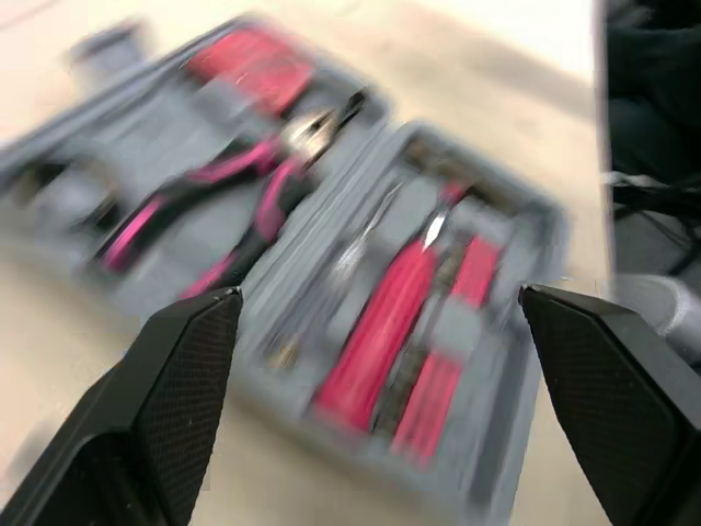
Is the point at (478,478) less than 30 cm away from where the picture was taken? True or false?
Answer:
true
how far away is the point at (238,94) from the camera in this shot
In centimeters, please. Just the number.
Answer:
23.1
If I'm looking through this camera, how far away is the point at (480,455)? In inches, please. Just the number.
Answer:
6.4
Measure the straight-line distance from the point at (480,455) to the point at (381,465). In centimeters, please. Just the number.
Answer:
3.9
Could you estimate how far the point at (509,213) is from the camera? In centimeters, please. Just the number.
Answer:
24.0
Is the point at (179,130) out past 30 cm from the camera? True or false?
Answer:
false
